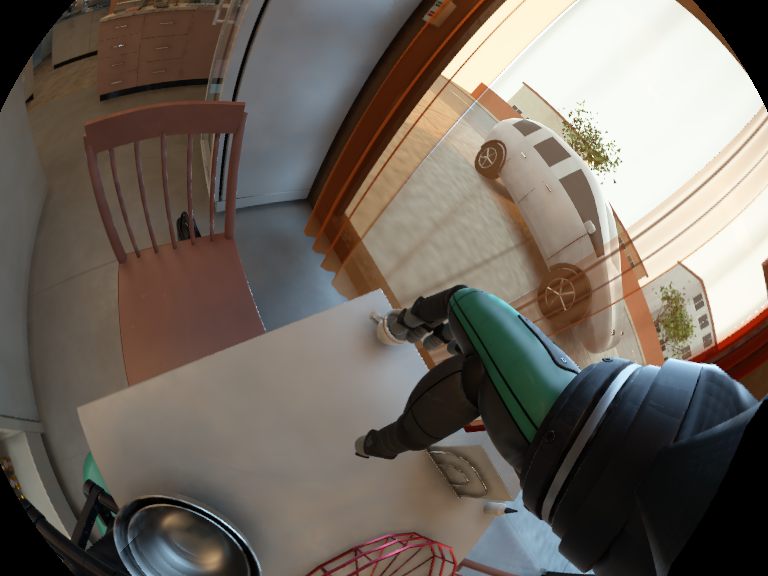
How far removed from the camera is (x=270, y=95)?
29.03 inches

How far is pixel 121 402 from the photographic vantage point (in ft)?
0.609

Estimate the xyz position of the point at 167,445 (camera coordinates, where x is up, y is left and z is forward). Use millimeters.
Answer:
(-207, 285, 201)

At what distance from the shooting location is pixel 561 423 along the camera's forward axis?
0.047 m

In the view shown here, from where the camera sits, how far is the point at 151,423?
0.202 meters

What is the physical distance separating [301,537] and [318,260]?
1.289 metres

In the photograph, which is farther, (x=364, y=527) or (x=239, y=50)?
(x=239, y=50)

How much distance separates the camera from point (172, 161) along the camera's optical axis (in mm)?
1110

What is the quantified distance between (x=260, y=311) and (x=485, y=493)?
43.31 inches

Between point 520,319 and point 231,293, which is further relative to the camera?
point 231,293

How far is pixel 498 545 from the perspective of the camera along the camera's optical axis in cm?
97.5

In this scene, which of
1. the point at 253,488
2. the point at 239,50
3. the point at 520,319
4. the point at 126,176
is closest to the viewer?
the point at 520,319

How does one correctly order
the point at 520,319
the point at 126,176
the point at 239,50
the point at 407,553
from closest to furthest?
the point at 520,319, the point at 407,553, the point at 239,50, the point at 126,176

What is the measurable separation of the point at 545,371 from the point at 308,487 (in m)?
0.366

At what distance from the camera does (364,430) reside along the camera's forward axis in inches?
14.18

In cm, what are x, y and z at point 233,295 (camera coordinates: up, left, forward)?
(-2.1, 41.9, 62.4)

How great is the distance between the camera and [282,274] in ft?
4.028

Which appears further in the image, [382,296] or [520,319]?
[382,296]

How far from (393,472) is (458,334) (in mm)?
367

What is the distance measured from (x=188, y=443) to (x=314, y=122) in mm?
1256

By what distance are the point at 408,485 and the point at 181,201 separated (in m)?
1.617

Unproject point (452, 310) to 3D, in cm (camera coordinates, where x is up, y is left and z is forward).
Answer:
(-1.1, -3.4, 12.3)

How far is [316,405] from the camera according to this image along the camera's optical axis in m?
0.344
